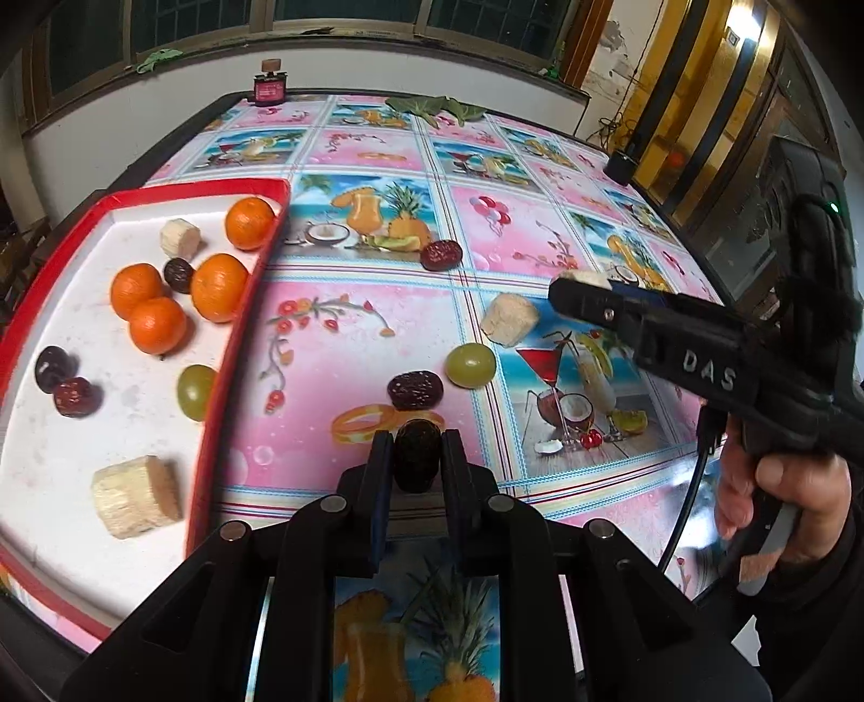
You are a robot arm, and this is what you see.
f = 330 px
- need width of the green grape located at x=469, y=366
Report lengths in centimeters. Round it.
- roughly 3 centimeters
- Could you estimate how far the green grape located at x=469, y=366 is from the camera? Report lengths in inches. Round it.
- roughly 6 inches
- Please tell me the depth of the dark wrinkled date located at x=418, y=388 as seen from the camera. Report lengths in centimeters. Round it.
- roughly 15 centimeters
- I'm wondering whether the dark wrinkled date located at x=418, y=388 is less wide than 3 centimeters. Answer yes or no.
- yes
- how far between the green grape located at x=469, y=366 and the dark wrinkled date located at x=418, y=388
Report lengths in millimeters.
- roughly 29 millimeters
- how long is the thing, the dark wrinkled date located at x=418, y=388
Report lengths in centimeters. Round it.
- roughly 3 centimeters
